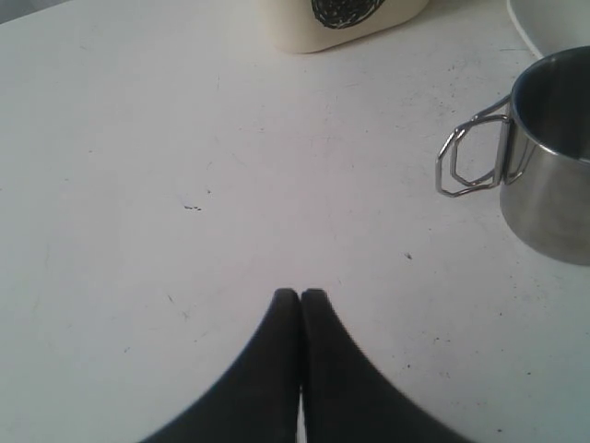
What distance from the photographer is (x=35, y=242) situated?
0.328 metres

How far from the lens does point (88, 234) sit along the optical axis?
32.1cm

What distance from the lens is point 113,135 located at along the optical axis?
1.295 feet

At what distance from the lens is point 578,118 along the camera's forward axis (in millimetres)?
239

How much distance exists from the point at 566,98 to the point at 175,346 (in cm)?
24.2

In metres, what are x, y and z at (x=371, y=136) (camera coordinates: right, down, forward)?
(0.056, -0.047, 0.327)

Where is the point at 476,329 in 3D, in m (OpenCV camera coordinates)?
(0.089, 0.062, 0.223)

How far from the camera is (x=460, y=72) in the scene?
351mm

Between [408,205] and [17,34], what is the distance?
1.857ft

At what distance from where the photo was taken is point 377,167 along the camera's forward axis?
0.306 metres

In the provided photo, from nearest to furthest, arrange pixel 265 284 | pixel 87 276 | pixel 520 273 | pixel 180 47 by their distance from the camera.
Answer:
pixel 520 273 → pixel 265 284 → pixel 87 276 → pixel 180 47

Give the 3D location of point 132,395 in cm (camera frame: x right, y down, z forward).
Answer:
(-8.4, 10.1, 23.8)

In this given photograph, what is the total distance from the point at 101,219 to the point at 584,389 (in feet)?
0.992

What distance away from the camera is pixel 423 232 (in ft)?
0.870

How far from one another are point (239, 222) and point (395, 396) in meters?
0.234

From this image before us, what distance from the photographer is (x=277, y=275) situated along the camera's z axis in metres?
0.266

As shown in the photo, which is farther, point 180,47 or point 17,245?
point 180,47

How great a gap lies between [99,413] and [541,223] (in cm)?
24.2

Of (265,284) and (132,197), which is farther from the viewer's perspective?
(132,197)

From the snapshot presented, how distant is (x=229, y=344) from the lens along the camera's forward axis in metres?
0.245

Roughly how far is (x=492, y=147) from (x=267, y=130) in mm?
162

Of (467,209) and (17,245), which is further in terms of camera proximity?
(17,245)

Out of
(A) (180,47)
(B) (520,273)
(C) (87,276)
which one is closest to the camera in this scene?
(B) (520,273)
